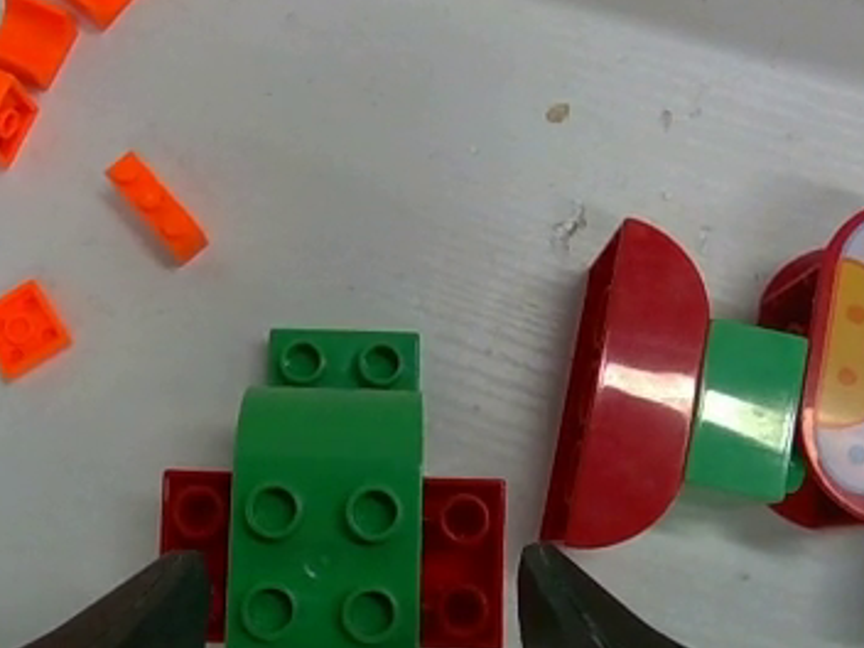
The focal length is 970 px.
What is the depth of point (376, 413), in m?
0.161
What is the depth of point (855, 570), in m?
0.206
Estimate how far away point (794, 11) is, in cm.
22.0
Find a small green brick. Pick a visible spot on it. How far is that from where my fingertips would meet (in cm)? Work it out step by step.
Where the fingertips would meet: pixel (360, 569), depth ≈ 14.9 cm
Small green brick: pixel (376, 362), depth ≈ 19.7 cm
Ahead = object depth − fingertip depth = 19.7 − 14.9 = 4.8 cm
Right of the fingertips ≈ 0.2 cm
Down from the fingertips ≈ -3.6 cm
Straight-line distance = √(ahead² + right² + down²) = √(4.8² + 0.2² + (-3.6)²) = 6.0 cm
